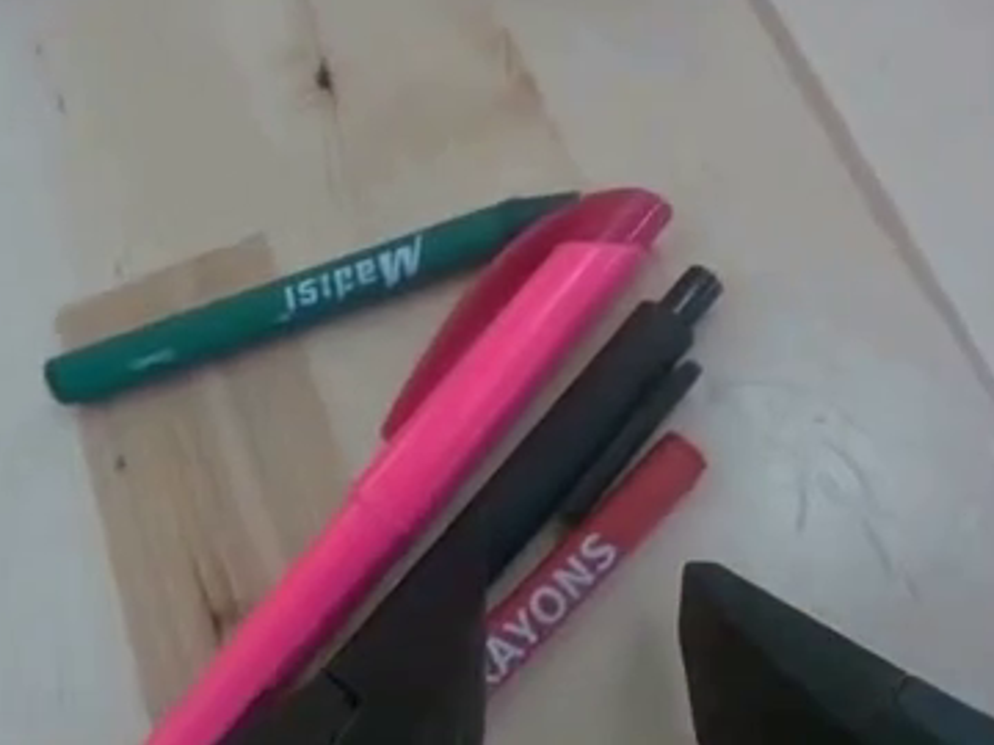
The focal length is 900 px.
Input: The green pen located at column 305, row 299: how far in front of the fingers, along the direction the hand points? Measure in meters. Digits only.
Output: 0.043
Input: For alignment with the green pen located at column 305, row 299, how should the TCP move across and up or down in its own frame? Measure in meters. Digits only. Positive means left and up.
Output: [0.041, 0.027]
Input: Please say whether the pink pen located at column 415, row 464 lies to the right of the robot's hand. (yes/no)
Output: no
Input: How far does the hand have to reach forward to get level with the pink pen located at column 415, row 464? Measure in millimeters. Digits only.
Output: 22
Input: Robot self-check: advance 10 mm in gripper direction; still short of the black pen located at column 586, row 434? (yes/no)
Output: yes
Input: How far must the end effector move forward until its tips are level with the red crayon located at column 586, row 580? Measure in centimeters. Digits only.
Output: 1.4
